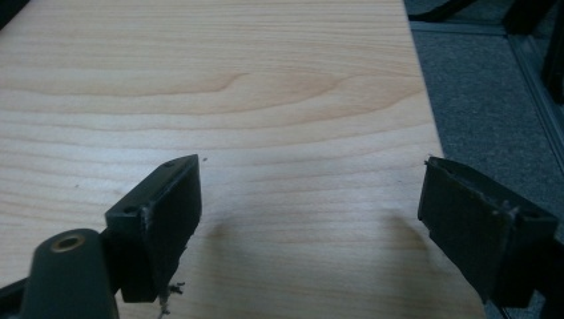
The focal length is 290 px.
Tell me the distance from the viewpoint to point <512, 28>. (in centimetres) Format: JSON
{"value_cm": 99.6}
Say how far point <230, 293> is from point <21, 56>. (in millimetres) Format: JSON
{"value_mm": 178}
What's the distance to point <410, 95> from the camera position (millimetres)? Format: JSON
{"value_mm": 140}
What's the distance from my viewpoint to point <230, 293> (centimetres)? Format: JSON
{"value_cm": 9.7}
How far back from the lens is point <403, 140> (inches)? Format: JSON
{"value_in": 5.0}
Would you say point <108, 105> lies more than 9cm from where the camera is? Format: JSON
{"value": true}
